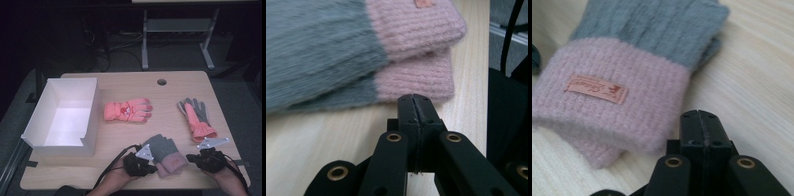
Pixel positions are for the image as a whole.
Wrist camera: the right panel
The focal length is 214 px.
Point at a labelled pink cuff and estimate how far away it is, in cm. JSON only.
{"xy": [611, 92], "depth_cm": 11.8}
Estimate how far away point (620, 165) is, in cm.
13.2
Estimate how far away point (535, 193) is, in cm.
13.0
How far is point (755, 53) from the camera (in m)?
0.15
